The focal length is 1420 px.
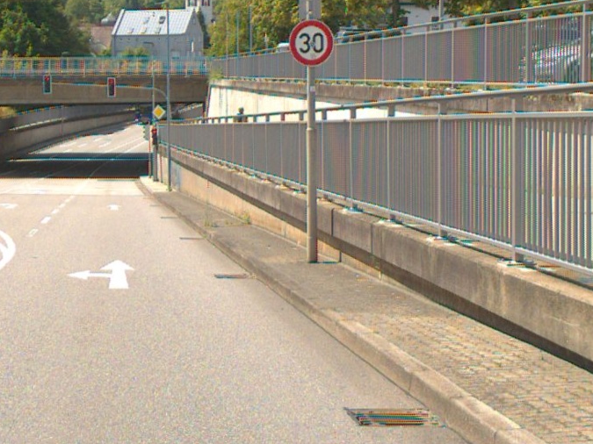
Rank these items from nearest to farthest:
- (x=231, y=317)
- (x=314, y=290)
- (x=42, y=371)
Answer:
(x=42, y=371), (x=231, y=317), (x=314, y=290)

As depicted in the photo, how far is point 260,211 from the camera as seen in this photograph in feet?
94.8

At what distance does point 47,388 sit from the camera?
368 inches

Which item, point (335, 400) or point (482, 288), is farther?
point (482, 288)

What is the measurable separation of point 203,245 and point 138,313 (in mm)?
11202

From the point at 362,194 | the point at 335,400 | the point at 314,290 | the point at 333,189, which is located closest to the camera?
the point at 335,400

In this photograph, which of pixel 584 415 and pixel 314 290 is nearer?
pixel 584 415

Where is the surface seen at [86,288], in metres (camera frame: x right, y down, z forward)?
(-2.46, 0.74, 16.58)

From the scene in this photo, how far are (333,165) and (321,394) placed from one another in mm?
10788

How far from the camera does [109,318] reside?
44.2ft

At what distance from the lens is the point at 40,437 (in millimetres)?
7861

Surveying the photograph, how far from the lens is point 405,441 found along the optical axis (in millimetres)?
7806

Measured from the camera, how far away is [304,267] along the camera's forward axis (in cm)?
1840

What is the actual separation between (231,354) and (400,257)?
4144 mm

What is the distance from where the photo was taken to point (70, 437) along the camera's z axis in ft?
25.5

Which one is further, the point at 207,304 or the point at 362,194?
the point at 362,194

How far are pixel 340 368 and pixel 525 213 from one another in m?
1.87

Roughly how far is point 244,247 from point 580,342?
42.1 feet

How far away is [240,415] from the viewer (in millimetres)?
8565

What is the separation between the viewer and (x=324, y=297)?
14429 millimetres

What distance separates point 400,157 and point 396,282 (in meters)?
1.30

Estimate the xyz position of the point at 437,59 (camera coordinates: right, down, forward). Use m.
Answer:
(2.88, -3.20, 29.28)

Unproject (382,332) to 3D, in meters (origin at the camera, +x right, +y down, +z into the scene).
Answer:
(0.68, 0.83, 11.40)
